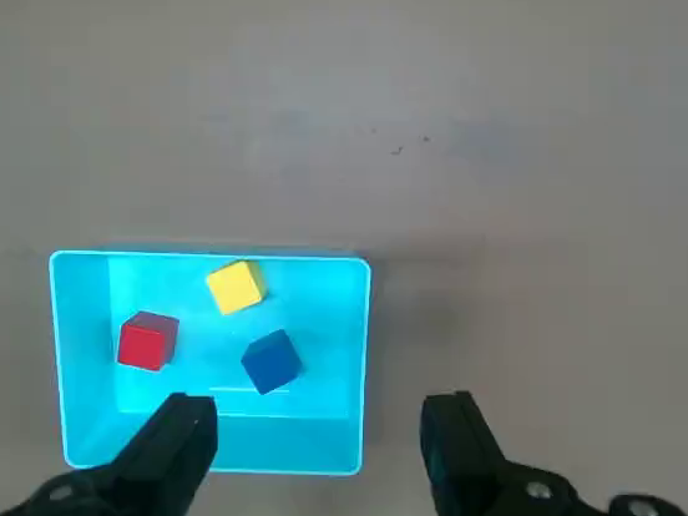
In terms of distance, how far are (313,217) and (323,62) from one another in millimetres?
176

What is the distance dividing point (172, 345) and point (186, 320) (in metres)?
0.033

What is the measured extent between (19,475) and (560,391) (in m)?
0.712

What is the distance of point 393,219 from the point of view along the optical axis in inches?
22.54

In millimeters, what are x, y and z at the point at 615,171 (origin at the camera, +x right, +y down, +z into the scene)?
(322, -103, 561)

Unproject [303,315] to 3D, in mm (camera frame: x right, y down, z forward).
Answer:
(-49, 71, 593)

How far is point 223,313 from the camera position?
0.538 m

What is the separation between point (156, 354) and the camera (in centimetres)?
55.2

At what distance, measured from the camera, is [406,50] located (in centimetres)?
53.7

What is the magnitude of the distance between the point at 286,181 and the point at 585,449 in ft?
1.709

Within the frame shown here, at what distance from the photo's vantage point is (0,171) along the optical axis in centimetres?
56.2

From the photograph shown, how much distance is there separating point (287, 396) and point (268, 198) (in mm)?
250

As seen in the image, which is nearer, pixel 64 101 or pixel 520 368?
pixel 64 101

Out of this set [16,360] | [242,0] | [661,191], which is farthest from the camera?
[16,360]

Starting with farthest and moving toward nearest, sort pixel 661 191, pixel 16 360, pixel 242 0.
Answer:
pixel 16 360 > pixel 661 191 > pixel 242 0

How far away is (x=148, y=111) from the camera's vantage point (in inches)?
21.65

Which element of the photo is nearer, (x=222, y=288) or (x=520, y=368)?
(x=222, y=288)

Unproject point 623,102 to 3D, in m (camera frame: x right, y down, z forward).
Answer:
(0.325, -0.180, 0.547)

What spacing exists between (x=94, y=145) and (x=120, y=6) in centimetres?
15.6

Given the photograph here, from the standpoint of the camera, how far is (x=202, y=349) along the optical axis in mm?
601

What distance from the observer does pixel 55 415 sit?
62.0 centimetres

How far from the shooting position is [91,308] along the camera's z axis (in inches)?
21.72

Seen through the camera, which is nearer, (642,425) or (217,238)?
(217,238)
